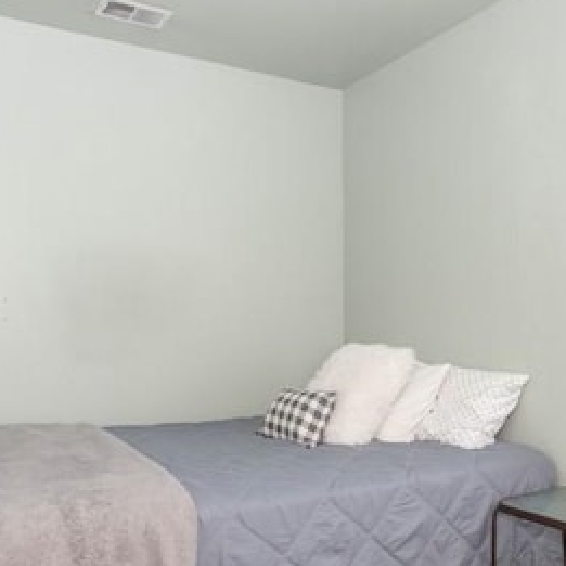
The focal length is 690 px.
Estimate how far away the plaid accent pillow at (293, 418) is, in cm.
305.5
